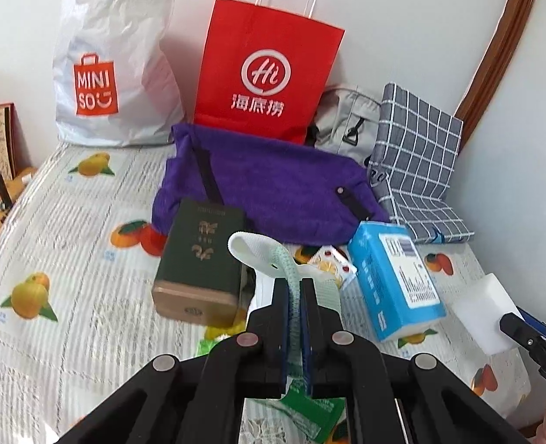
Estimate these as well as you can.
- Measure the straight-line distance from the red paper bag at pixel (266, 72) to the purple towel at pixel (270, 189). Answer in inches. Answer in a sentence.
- The estimated distance from the purple towel at pixel (270, 189) to the red paper bag at pixel (266, 72) is 8.2 in.
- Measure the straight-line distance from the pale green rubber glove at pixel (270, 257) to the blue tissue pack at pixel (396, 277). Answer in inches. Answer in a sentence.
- The estimated distance from the blue tissue pack at pixel (396, 277) to the pale green rubber glove at pixel (270, 257) is 9.0 in.
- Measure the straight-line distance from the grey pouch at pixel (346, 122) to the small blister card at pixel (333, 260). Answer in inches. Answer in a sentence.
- The estimated distance from the small blister card at pixel (333, 260) to the grey pouch at pixel (346, 122) is 12.2 in.
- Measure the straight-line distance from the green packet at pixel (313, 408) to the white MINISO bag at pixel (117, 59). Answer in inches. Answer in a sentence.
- The estimated distance from the white MINISO bag at pixel (117, 59) to the green packet at pixel (313, 408) is 18.9 in.
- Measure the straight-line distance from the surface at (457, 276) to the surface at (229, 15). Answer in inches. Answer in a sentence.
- The estimated distance from the surface at (229, 15) to the surface at (457, 276) is 24.4 in.
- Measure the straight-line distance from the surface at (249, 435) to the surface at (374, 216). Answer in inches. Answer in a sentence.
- The estimated distance from the surface at (374, 216) to the surface at (249, 435) is 14.6 in.
